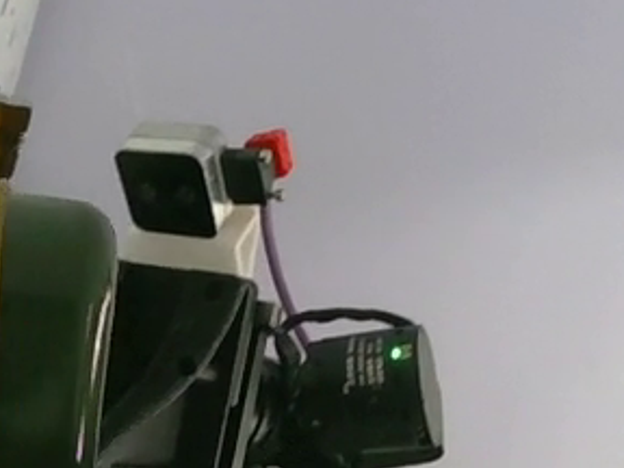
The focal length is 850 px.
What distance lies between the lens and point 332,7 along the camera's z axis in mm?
748

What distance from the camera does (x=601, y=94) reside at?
0.803 meters

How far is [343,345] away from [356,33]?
1.406 ft

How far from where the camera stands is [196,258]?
0.353 m

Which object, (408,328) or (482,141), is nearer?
(408,328)

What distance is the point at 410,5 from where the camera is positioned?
0.756 m

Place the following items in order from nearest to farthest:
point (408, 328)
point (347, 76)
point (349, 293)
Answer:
point (408, 328)
point (347, 76)
point (349, 293)

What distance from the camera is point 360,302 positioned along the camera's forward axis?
83.8 centimetres

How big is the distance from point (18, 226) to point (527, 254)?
0.780m

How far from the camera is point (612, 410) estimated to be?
0.914 meters

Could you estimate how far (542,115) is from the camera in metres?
0.802

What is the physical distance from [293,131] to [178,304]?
1.538ft

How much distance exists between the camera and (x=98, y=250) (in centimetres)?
10.3

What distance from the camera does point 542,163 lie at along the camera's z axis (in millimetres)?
817

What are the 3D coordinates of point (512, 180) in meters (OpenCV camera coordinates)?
(0.178, -0.045, 0.818)

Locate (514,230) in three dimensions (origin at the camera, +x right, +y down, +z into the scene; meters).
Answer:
(0.185, 0.000, 0.834)

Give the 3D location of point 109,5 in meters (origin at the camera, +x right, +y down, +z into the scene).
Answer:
(-0.172, -0.192, 0.720)

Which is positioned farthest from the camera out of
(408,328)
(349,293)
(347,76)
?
(349,293)

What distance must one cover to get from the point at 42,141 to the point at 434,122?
1.149 ft

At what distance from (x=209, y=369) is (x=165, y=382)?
2.3 cm

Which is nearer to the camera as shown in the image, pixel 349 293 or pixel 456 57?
pixel 456 57

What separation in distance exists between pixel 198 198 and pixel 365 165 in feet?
1.533
